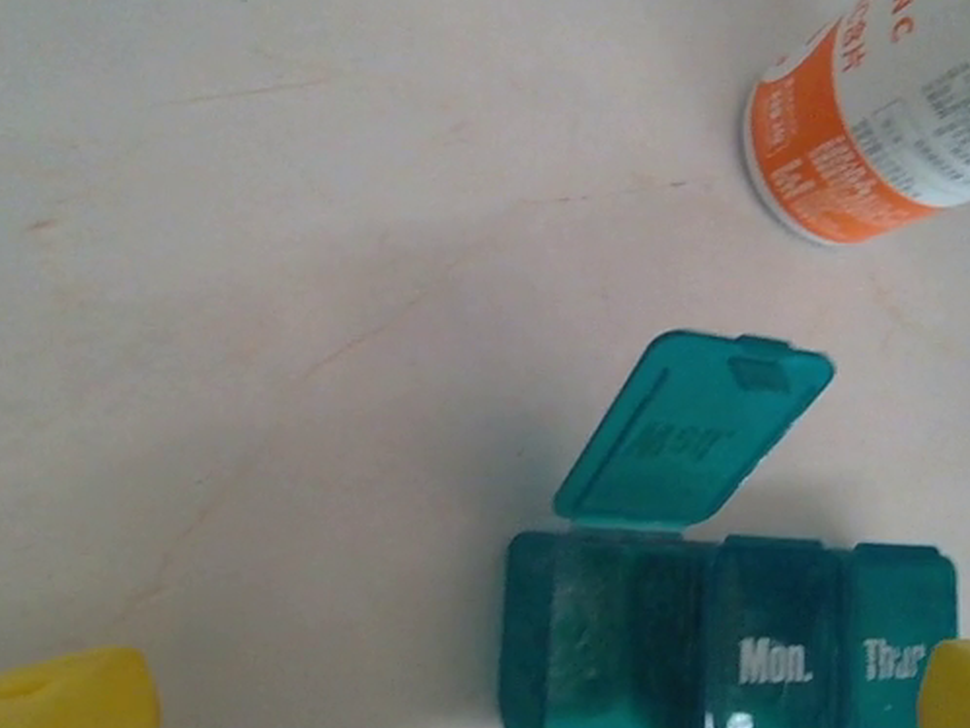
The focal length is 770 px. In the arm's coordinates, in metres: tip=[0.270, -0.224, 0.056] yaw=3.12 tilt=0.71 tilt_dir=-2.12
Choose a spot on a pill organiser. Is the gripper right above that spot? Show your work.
Pill organiser: at (727, 672)
Spot straight below the gripper: (443, 636)
Offset right in the image: about 0.040 m
Offset up in the image: about -0.005 m
Image right, in the arm's axes = (cos(yaw), sin(yaw)) = (cos(3.12), sin(3.12)) = (-1.000, 0.022)
Image up, in the arm's axes = (-sin(yaw), cos(yaw)) = (-0.022, -1.000)
Move = offset right * image right + offset up * image up = 0.040 * (-1.000, 0.022) + (-0.005) * (-0.022, -1.000) = (-0.040, 0.006) m
Target = tip + move = (0.270, -0.224) + (-0.040, 0.006) = (0.230, -0.218) m
Length of the move = sqrt((-0.040)^2 + 0.006^2) = 0.040 m
Lined up (within 0.02 m)? 0.040 >= 0.02, so no
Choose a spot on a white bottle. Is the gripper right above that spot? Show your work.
White bottle: at (961, 78)
Spot straight below the gripper: (443, 636)
Offset right in the image: about 0.068 m
Offset up in the image: about 0.086 m
Image right, in the arm's axes = (cos(yaw), sin(yaw)) = (cos(3.12), sin(3.12)) = (-1.000, 0.022)
Image up, in the arm's axes = (-sin(yaw), cos(yaw)) = (-0.022, -1.000)
Move = offset right * image right + offset up * image up = 0.068 * (-1.000, 0.022) + 0.086 * (-0.022, -1.000) = (-0.070, -0.085) m
Target = tip + move = (0.270, -0.224) + (-0.070, -0.085) = (0.200, -0.309) m
Length of the move = sqrt((-0.070)^2 + (-0.085)^2) = 0.110 m
Lined up (within 0.02 m)? 0.110 >= 0.02, so no
